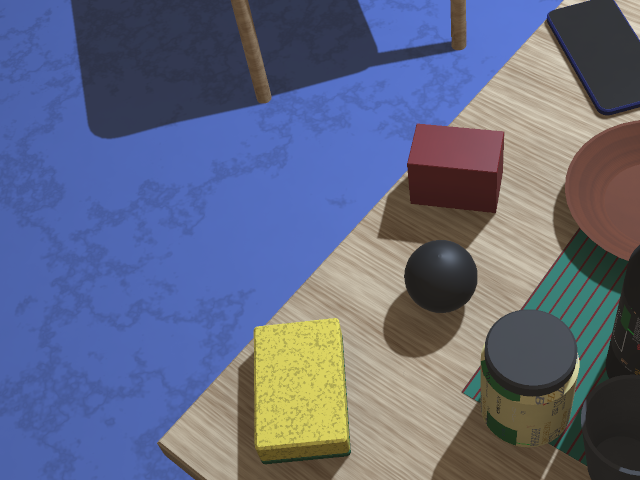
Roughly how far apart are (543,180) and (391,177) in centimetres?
79.8

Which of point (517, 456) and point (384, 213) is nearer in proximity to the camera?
point (517, 456)

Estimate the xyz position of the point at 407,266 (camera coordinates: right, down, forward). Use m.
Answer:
(0.072, 0.022, 0.798)

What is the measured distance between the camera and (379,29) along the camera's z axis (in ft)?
6.202

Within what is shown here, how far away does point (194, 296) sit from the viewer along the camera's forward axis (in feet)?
5.212

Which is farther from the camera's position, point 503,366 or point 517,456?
point 517,456

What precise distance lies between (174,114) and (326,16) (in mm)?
367

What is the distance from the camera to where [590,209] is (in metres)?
0.845

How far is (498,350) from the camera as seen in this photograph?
0.681 m

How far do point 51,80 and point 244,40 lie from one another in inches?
18.36

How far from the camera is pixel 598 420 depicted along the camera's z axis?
70.6 cm

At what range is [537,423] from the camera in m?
0.701

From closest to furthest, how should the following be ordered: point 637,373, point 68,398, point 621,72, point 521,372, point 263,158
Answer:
point 521,372
point 637,373
point 621,72
point 68,398
point 263,158

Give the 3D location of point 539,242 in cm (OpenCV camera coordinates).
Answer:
(19.0, 0.2, 84.7)

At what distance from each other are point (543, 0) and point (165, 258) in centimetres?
87.9

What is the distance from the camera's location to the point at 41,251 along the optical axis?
5.523 feet

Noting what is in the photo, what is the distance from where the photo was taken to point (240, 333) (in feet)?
5.043
